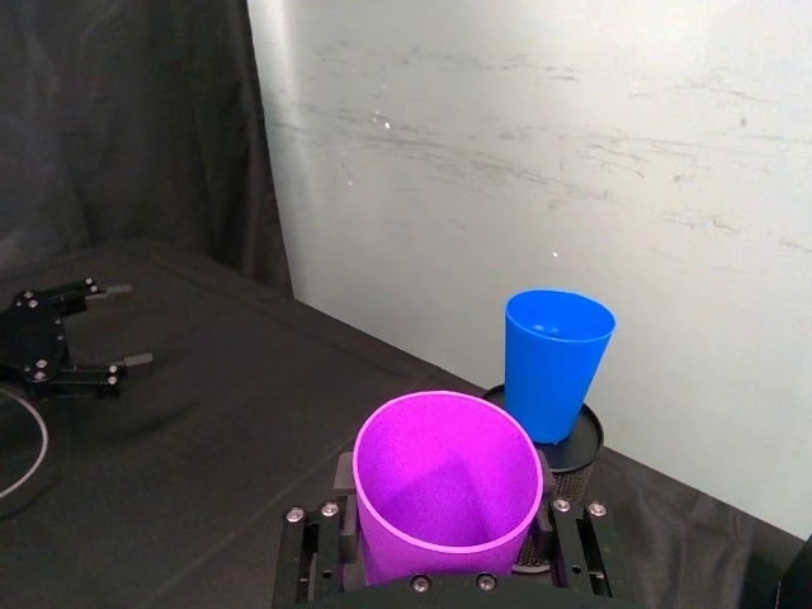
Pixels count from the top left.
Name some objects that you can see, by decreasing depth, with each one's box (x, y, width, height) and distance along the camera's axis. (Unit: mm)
- black mesh cup: [482, 384, 122, 189]; 297 mm
- blue cup: [505, 289, 110, 154]; 267 mm

